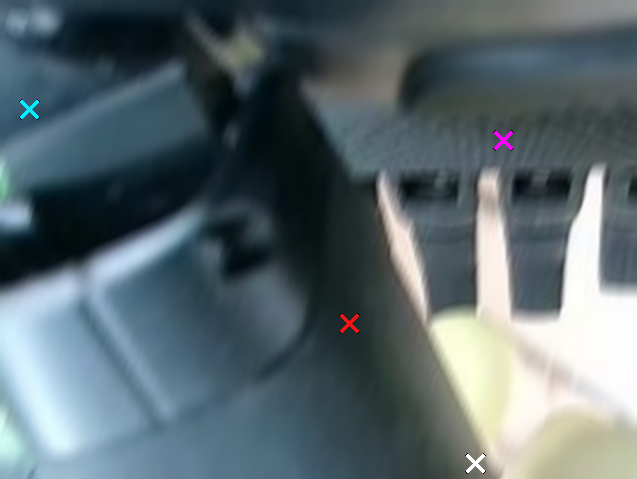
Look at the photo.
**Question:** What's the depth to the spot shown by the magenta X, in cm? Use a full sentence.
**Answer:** The camera is separated from the spot shown by the magenta X by 9.2 centimetres.

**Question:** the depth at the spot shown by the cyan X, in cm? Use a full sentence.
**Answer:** The z-distance from the camera to the spot shown by the cyan X is 6.0 centimetres.

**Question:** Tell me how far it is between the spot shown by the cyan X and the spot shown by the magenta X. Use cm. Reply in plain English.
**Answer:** Straight-line distance, the spot shown by the cyan X to the spot shown by the magenta X: 5.4 centimetres.

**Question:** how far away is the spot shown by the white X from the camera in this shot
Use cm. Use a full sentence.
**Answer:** The spot shown by the white X is at a depth of 7.0 centimetres.

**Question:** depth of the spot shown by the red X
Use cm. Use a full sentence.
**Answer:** The distance between the lens and the spot shown by the red X is 6.1 centimetres.

